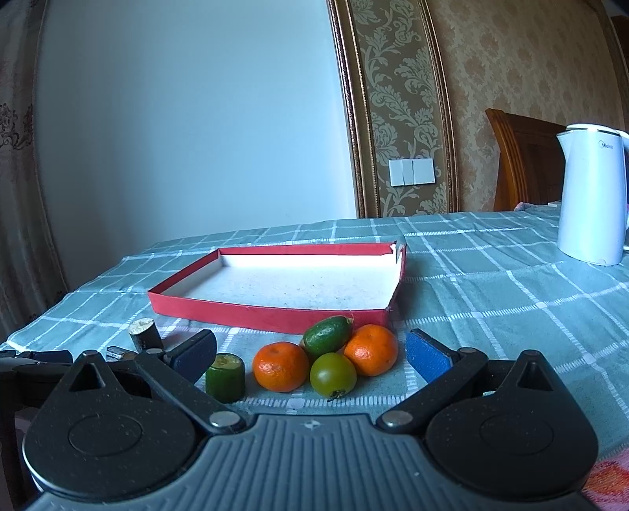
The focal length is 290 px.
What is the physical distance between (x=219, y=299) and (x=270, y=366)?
0.208 metres

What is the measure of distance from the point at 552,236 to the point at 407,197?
0.569 m

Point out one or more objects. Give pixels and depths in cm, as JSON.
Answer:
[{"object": "green cut stub", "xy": [225, 377], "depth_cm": 21.4}, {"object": "green tomato", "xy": [333, 374], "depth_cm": 20.4}, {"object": "oval green fruit", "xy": [327, 335], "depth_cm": 23.0}]

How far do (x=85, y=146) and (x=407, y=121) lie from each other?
1210mm

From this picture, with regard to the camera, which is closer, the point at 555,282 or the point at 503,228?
the point at 555,282

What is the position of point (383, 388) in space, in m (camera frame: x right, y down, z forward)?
(0.056, 0.098, 0.212)

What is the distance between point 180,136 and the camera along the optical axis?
88.5 cm

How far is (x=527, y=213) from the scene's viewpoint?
65.1cm

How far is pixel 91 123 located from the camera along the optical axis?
31.40 inches

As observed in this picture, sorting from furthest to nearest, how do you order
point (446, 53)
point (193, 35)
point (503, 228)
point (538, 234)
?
point (446, 53)
point (193, 35)
point (503, 228)
point (538, 234)

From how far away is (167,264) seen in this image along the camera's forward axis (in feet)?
1.973

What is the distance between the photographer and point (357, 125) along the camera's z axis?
2.862 ft

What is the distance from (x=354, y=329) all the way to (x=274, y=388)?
9.2cm

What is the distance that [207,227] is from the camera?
995 mm

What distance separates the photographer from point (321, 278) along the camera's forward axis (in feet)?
1.391

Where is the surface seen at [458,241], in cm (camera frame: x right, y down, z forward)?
(27.8, -4.2, 50.8)

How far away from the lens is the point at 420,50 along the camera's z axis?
0.814 m

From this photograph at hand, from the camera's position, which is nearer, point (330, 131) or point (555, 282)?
point (555, 282)
